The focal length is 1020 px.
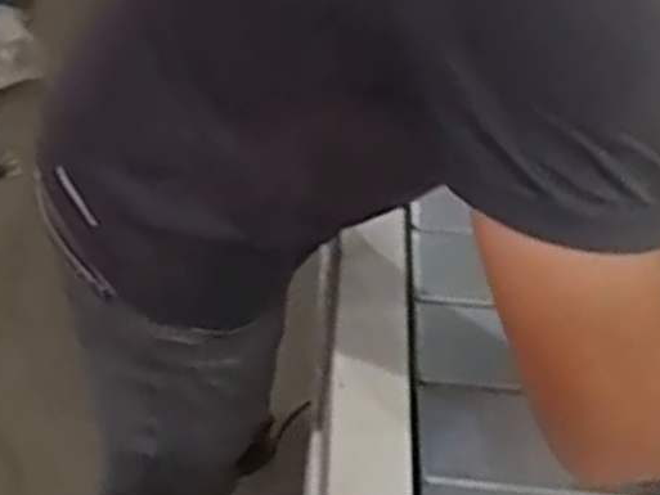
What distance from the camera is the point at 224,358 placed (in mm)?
887

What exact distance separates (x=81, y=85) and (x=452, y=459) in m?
0.428

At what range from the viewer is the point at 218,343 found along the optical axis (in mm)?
872

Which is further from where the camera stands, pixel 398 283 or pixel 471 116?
pixel 398 283

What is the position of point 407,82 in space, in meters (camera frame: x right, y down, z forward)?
(0.044, -0.095, 0.600)

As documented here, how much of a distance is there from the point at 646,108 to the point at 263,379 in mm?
493

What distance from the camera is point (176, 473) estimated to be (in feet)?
3.500

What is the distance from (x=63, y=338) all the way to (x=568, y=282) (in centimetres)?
164.9

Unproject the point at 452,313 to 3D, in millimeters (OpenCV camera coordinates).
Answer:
(114, 62, 994)

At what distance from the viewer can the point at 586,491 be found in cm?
81.9

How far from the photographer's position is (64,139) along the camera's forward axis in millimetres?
828

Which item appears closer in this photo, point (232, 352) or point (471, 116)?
point (471, 116)

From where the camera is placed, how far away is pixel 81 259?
0.849 meters

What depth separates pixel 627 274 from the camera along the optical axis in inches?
20.97

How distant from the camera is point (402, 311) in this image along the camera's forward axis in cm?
93.8

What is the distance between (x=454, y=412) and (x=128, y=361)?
280 millimetres

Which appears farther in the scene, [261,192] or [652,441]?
[261,192]

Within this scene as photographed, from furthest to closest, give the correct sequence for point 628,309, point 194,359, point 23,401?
1. point 23,401
2. point 194,359
3. point 628,309

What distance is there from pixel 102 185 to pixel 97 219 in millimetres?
27

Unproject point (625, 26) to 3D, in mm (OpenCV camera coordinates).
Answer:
(143, -108, 520)

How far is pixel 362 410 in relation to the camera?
0.855 meters

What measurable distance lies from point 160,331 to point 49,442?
1121 mm

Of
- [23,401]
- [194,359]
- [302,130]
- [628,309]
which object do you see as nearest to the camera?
[628,309]
